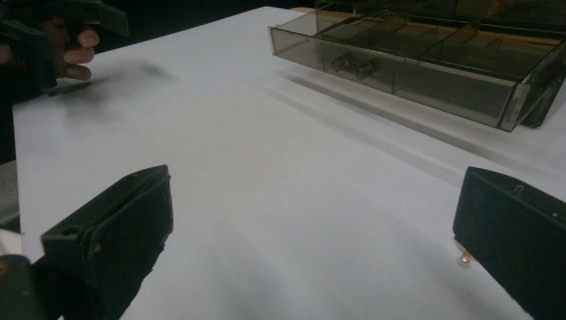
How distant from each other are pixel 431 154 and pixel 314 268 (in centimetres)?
12.5

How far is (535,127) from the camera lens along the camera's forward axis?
21.7cm

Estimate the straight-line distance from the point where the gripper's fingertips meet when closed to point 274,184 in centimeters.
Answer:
9.2

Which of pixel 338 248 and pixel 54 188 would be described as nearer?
pixel 338 248

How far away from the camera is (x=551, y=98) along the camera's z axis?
0.201m

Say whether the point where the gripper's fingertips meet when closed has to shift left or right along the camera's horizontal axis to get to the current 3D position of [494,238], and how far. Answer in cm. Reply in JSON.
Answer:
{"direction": "right", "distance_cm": 4.6}

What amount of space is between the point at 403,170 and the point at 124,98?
1.055 ft

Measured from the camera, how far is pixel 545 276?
63 millimetres

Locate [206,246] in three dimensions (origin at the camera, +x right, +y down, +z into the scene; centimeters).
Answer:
(-4.4, 5.0, 16.9)

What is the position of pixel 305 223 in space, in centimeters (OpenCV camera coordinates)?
(1.3, 3.8, 17.4)

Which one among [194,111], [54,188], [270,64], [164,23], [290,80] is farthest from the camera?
[164,23]

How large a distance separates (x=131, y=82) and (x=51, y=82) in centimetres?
9.0

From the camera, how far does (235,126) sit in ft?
0.884

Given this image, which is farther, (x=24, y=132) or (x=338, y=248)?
(x=24, y=132)

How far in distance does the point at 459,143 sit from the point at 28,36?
0.368 meters

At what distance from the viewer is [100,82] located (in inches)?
15.74

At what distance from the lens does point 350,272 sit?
0.147 metres

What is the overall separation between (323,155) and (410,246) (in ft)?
0.301

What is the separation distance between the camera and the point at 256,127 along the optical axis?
263 millimetres

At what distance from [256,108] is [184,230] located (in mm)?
150

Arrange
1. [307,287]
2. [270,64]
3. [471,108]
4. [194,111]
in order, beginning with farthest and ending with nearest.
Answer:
[270,64] → [194,111] → [471,108] → [307,287]

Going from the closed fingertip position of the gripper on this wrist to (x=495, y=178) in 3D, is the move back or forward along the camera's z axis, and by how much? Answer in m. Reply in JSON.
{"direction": "back", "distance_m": 0.036}

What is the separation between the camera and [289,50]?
0.944ft

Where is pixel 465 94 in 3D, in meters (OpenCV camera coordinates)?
(0.111, -0.040, 0.176)

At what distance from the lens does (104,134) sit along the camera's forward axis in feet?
0.934

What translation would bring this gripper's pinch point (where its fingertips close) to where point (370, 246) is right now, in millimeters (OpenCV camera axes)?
(39, 40, 45)

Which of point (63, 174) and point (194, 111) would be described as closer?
point (63, 174)
